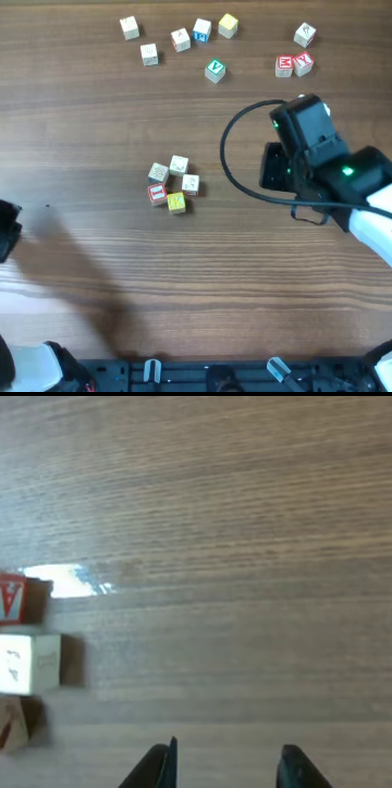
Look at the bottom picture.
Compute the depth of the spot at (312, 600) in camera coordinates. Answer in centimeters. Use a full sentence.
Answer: The spot at (312, 600) lies at roughly 24.4 centimeters from the camera.
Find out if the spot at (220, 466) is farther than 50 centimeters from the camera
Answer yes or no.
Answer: no
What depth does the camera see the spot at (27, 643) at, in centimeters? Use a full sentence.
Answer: The spot at (27, 643) sits 25.3 centimeters from the camera.
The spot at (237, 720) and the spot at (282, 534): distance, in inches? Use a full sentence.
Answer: A string stretched from the spot at (237, 720) to the spot at (282, 534) would measure 4.0 inches.
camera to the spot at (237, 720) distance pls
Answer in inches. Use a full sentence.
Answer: The distance between the lens and the spot at (237, 720) is 9.9 inches.
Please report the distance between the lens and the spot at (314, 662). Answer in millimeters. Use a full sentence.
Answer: From the lens, the spot at (314, 662) is about 242 millimeters away.
